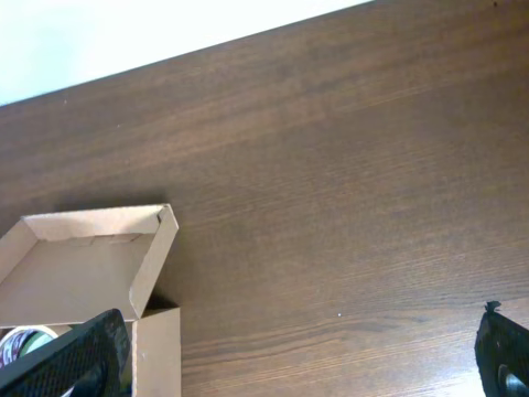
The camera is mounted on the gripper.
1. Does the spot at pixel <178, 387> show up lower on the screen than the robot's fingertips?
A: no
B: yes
B
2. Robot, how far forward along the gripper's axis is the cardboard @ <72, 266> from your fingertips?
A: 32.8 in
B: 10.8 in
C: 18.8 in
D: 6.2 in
B
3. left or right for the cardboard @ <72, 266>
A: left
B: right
A
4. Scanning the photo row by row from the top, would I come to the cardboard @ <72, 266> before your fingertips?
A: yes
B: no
A
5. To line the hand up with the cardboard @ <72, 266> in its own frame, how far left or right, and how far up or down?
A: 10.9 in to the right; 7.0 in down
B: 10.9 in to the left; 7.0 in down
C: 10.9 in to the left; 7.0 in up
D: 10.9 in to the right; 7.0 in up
B
